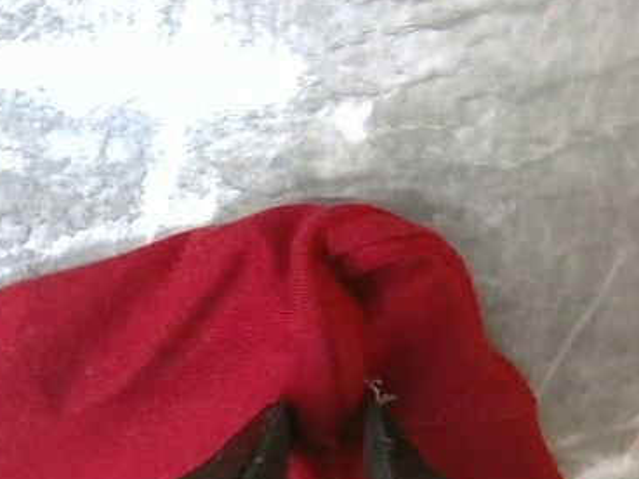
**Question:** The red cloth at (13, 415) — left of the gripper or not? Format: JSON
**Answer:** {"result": true}

